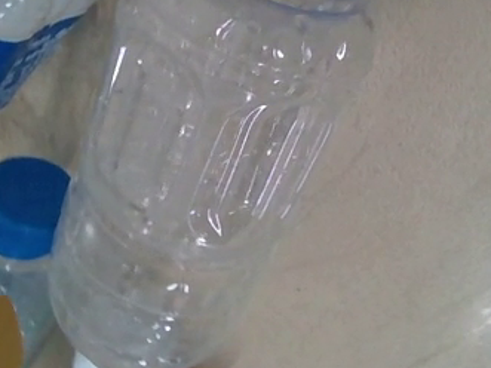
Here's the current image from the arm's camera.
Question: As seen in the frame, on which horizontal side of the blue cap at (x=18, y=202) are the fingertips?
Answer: right

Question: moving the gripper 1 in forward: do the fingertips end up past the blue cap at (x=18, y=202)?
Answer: no

